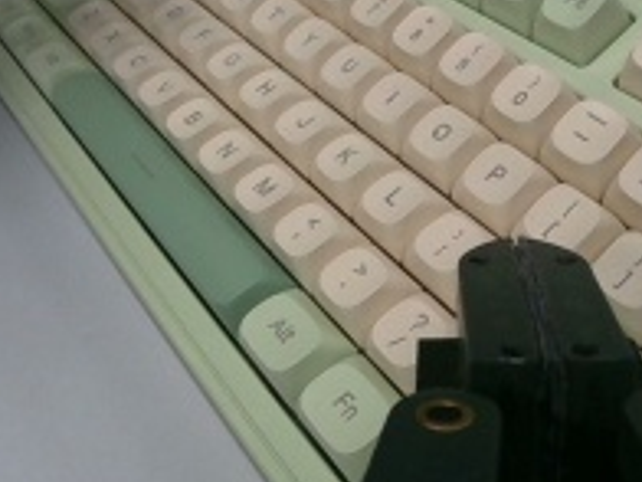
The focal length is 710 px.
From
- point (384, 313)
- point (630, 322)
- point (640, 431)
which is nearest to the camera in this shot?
point (640, 431)

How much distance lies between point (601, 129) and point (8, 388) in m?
0.168

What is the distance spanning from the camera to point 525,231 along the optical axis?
5.51 inches

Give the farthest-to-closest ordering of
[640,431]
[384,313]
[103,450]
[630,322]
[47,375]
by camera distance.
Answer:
[47,375] > [103,450] > [384,313] > [630,322] > [640,431]

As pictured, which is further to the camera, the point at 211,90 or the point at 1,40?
the point at 1,40

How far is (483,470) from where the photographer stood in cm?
6.0

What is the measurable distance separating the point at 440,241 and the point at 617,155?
0.133 feet

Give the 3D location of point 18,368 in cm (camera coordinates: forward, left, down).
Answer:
(21.2, 8.1, 3.5)

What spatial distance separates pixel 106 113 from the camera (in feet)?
0.713

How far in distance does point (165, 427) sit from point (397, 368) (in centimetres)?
7.3

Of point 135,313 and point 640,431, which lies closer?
point 640,431

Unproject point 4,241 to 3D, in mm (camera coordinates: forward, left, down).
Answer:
(247, 98, 0)

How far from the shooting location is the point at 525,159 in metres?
0.149

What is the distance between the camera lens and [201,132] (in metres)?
0.195

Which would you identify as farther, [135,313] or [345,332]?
[135,313]

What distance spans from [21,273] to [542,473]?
0.648 feet

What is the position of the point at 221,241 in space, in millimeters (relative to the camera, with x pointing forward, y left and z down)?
(173, 22, 0)

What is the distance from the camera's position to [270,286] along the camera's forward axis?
0.160 m

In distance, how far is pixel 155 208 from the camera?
0.614 ft

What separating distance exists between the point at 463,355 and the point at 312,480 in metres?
0.065

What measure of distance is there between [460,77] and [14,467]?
14.6cm

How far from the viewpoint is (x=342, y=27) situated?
7.96 inches

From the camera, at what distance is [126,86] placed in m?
0.223
